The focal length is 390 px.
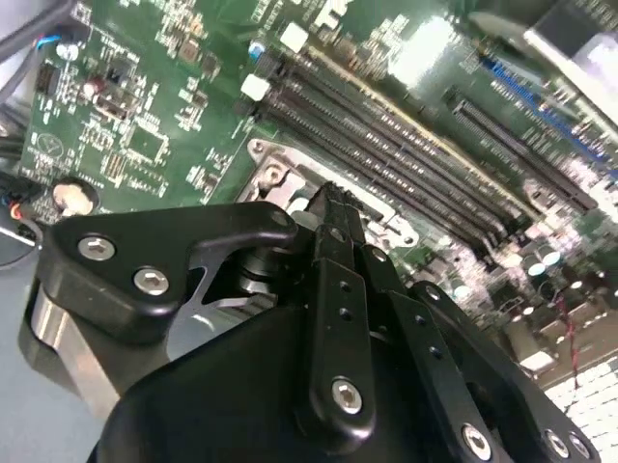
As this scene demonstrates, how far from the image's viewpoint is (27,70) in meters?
0.18

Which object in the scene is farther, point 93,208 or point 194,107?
point 93,208

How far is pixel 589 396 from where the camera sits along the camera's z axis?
20.3cm

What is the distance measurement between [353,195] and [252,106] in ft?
0.22

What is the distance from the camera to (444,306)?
112 millimetres

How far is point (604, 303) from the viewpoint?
21.1cm

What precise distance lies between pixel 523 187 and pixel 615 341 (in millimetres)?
101

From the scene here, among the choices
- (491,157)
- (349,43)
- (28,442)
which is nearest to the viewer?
(349,43)

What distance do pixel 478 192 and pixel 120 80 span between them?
17.1 cm

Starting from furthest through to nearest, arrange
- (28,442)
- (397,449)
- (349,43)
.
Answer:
1. (28,442)
2. (349,43)
3. (397,449)

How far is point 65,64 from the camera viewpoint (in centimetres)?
16.2

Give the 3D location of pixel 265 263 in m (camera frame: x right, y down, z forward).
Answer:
(-0.012, 0.010, 0.107)

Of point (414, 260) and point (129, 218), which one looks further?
point (414, 260)

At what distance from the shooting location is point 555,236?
0.20 meters

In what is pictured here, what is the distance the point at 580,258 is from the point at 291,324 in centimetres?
20.0

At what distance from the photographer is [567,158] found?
175 millimetres

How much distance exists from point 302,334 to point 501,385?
51 mm

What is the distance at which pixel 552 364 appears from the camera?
220 mm

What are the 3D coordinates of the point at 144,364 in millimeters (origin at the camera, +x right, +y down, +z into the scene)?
(-29, 24, 67)

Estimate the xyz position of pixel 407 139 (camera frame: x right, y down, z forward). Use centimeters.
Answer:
(4.5, -4.1, 17.1)

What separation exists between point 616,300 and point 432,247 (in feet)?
0.34

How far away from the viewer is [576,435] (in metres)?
0.08

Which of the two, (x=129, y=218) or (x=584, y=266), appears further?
(x=584, y=266)
